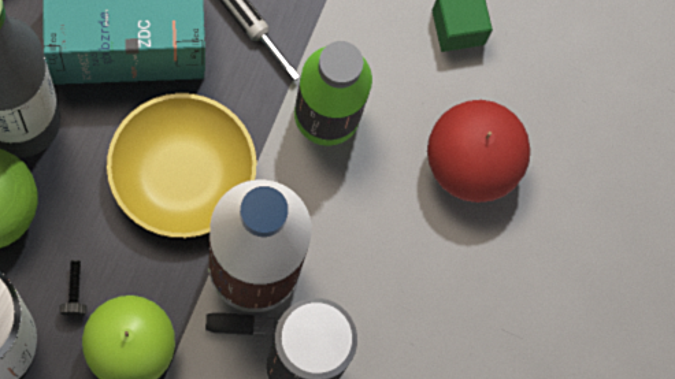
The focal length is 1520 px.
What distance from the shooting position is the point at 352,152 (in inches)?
44.98

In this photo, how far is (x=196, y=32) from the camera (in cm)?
108.1

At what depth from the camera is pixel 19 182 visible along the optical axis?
3.459 feet

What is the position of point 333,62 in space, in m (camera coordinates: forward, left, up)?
(1.034, 0.003, 0.087)

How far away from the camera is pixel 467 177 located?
108.5 centimetres

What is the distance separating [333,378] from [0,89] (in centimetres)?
28.5

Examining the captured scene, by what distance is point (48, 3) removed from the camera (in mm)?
1077

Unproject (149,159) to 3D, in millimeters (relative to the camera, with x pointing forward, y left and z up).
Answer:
(1123, 139, 22)

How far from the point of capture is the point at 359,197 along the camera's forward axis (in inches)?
44.64

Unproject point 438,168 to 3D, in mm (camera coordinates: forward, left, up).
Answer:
(1097, -73, 15)

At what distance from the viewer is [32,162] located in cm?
111.8

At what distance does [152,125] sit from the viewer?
1.124 m

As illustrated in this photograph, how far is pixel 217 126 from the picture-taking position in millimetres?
1127
